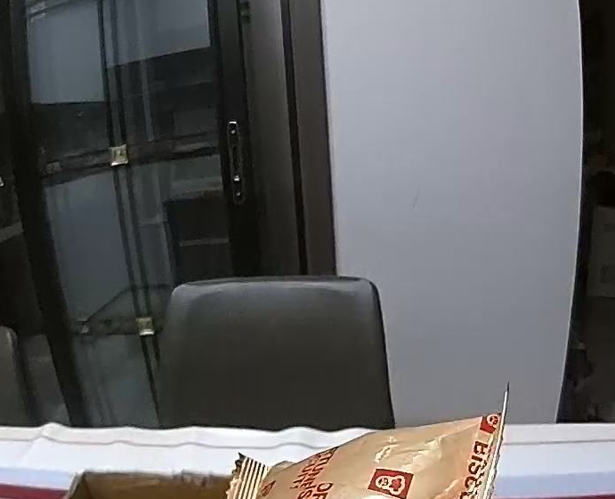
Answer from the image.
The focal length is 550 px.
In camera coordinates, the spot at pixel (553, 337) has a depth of 4.2 ft.
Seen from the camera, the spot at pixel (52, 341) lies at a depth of 5.2 ft.
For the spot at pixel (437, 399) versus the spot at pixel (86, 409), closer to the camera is the spot at pixel (437, 399).
